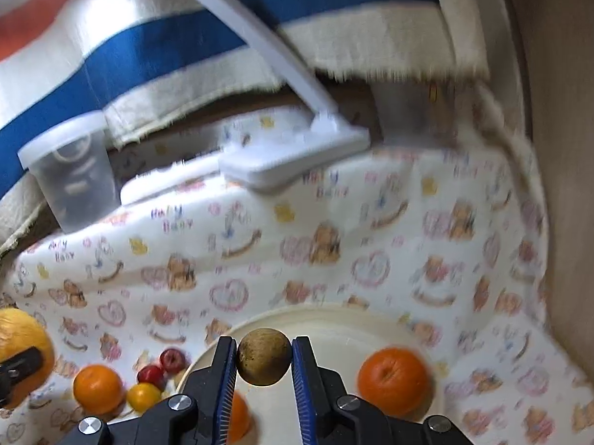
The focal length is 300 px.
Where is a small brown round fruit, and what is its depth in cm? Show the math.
Position in the image: (264, 349)
Edges: (260, 386), (268, 328)
Apparent size = sqrt((268 - 260)^2 + (386 - 328)^2) = 59 px
Physical size ≈ 2.4 cm
Depth = focal length * physical size / apparent size = 300 * 2.4 / 59 = 12.2 cm
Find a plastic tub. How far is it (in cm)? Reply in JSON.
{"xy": [68, 163], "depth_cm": 23.1}
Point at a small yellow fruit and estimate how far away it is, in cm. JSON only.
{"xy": [142, 395], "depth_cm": 22.5}
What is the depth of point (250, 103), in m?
0.310
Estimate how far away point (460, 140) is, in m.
0.251
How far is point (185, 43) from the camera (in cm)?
23.5
